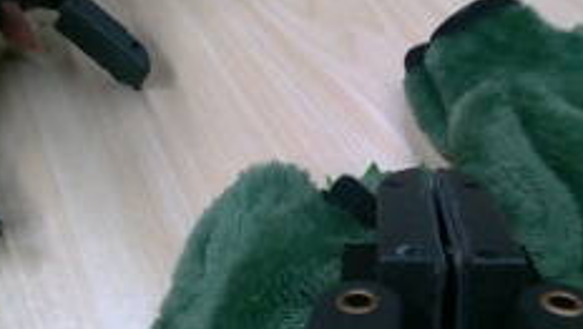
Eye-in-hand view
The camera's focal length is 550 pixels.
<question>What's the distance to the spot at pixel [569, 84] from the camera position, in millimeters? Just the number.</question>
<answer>160</answer>
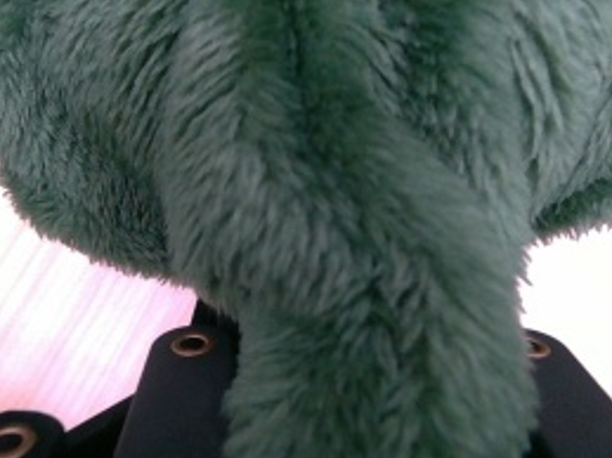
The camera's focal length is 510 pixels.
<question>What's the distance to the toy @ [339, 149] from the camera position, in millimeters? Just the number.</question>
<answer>63</answer>
